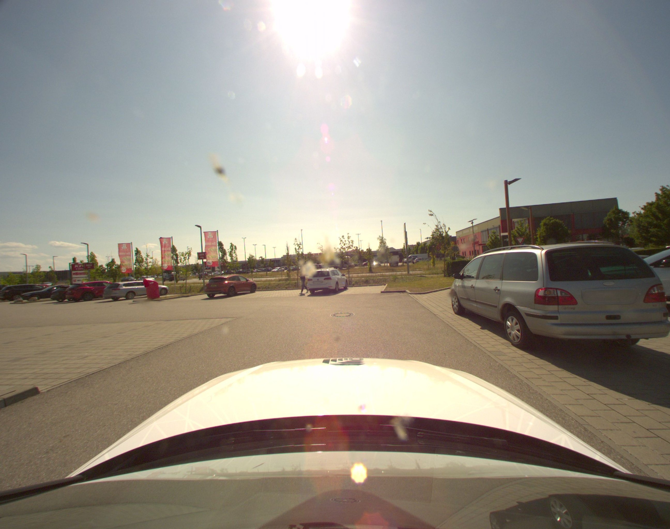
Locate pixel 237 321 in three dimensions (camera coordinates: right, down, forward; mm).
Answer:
(-2995, 1705, 7360)

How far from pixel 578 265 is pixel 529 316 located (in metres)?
1.01

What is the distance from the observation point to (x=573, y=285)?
362cm

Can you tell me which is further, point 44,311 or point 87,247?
point 87,247

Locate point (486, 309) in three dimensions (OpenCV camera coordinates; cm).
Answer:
(309, 97, 529)

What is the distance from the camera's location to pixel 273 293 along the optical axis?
58.6ft

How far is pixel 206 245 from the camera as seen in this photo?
92.3 ft

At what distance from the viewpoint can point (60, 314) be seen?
12.7 m

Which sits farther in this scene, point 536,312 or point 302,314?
point 302,314

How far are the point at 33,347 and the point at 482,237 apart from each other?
91.0 m

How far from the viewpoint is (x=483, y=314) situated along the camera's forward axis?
224 inches

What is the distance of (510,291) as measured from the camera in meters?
4.38

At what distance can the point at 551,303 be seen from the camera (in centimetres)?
367

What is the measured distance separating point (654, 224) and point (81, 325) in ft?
120

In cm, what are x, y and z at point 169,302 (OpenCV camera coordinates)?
(-1075, 244, 1582)

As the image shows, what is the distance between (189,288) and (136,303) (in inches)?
696

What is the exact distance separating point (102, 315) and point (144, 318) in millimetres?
3777

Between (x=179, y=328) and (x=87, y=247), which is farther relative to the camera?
(x=87, y=247)

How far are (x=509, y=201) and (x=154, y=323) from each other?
60.5ft

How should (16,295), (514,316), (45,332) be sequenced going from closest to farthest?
(514,316) < (45,332) < (16,295)

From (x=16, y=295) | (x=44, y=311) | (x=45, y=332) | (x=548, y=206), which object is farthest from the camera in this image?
(x=548, y=206)

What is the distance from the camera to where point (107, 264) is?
33944 millimetres

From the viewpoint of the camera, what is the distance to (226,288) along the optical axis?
1664 centimetres
